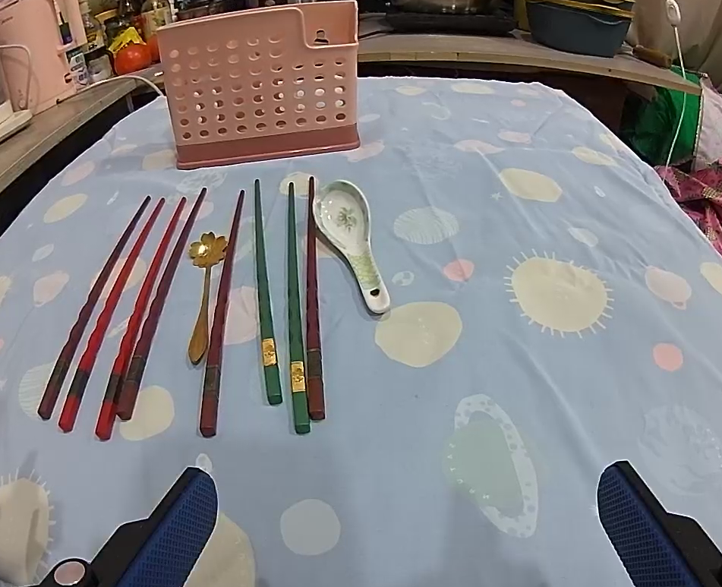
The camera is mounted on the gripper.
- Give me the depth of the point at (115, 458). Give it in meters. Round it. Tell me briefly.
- The point at (115, 458) has a depth from the camera of 0.20 m.
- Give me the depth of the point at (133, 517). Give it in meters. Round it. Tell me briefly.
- The point at (133, 517) has a depth from the camera of 0.18 m.
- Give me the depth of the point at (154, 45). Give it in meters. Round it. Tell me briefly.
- The point at (154, 45) has a depth from the camera of 0.94 m.
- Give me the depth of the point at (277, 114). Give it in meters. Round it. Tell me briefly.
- The point at (277, 114) has a depth from the camera of 0.42 m.
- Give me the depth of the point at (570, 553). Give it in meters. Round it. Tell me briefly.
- The point at (570, 553) has a depth from the camera of 0.15 m.
